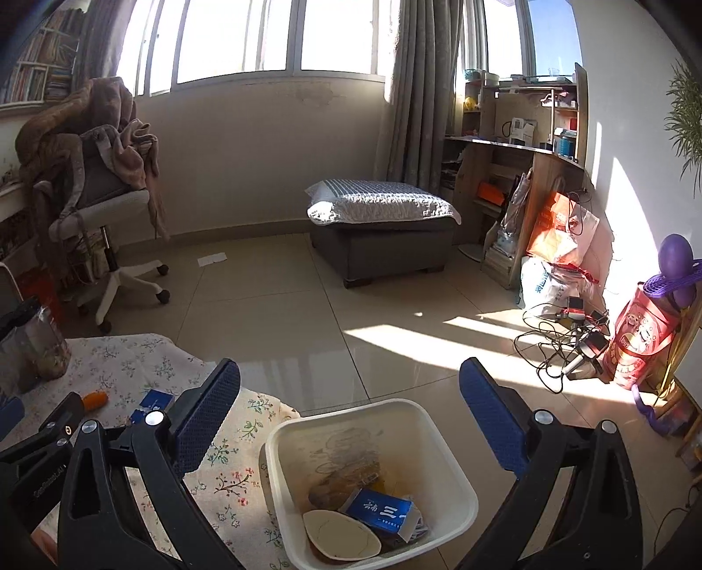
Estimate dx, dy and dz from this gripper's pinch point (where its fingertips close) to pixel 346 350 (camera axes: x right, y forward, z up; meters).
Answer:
(-0.015, 0.701, -0.162)

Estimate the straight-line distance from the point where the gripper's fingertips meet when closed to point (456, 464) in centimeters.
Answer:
26.3

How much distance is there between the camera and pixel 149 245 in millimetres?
1467

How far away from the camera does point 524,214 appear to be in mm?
1026

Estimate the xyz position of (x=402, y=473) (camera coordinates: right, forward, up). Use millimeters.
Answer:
(90, 385, -326)

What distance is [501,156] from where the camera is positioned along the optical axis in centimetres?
138.3

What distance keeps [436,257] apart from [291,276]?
69.5 centimetres

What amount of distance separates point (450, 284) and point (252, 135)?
142.3 cm

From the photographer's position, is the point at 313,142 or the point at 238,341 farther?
the point at 313,142

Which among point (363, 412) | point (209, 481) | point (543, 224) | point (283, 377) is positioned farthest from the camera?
point (543, 224)

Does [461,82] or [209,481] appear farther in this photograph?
[461,82]

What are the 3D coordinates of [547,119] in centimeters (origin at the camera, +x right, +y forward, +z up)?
(112.3, 101.1, 95.3)

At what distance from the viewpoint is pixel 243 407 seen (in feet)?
1.110

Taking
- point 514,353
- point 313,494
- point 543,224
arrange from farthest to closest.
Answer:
point 543,224
point 514,353
point 313,494

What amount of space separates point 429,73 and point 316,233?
4.011 feet

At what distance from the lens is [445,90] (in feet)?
4.249

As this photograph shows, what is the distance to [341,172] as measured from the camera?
5.460 ft

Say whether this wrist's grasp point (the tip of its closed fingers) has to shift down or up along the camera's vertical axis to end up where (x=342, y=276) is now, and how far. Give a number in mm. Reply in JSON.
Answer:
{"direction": "up", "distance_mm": 82}

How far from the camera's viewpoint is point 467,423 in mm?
588

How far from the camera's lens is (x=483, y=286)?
4.017ft

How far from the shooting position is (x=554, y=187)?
960 mm

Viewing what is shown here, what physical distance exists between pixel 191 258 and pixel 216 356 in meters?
0.902

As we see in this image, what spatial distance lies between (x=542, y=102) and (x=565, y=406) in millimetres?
1438

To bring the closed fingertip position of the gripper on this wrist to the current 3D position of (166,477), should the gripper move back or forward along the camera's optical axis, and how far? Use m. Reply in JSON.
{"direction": "back", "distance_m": 0.088}

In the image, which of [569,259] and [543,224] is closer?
[569,259]

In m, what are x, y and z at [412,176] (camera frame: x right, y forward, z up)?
(0.381, 1.567, 0.689)

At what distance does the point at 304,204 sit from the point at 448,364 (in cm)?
135.8
